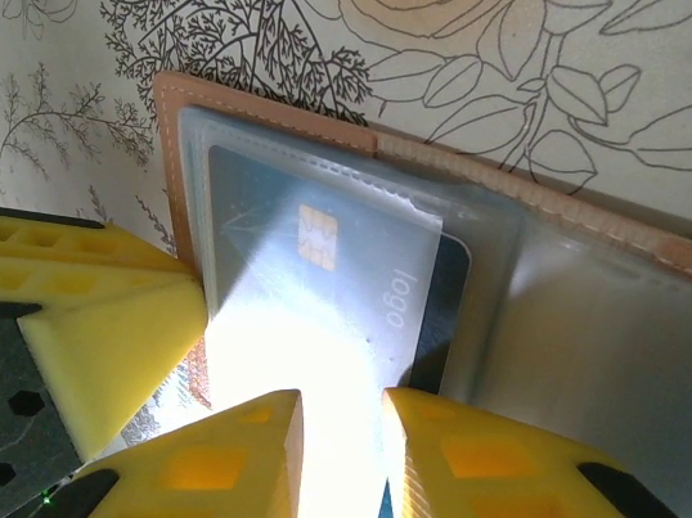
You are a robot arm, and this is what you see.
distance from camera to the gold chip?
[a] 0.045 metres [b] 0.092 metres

b

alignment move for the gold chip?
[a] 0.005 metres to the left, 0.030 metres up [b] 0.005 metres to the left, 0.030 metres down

a

